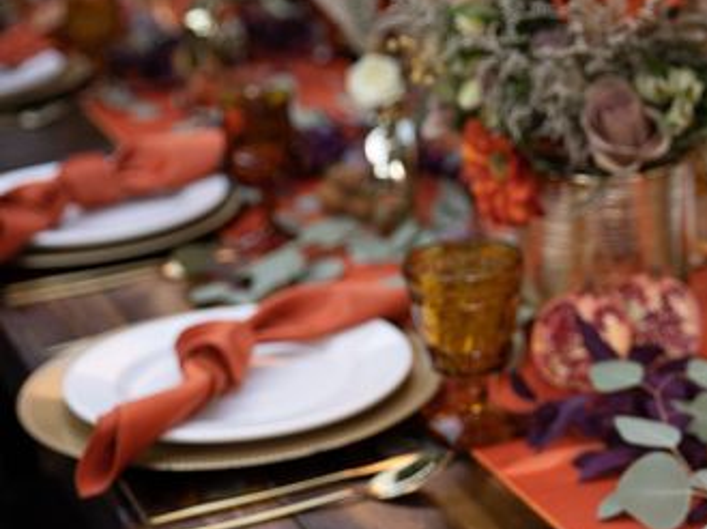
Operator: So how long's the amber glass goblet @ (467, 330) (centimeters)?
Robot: Approx. 14 cm.
